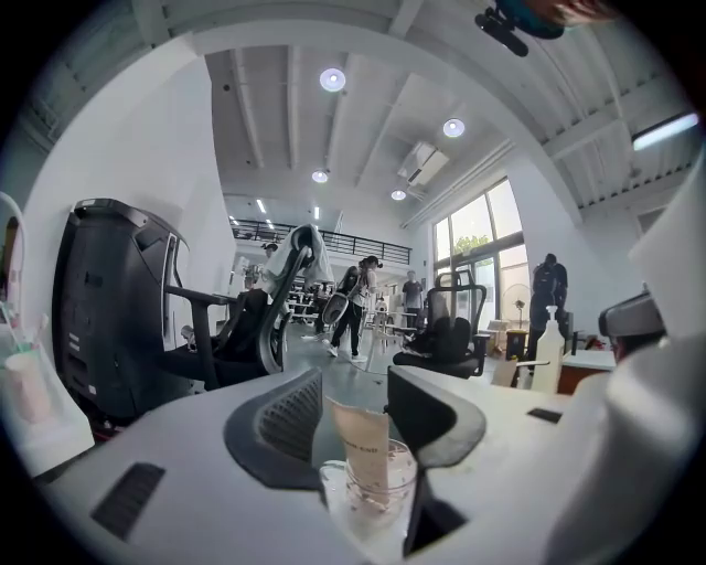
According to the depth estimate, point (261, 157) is 460 cm from the camera.
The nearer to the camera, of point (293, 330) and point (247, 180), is point (293, 330).
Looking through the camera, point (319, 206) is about 605 cm away.
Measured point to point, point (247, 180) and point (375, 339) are 696 cm apart.
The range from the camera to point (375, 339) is 187 cm.
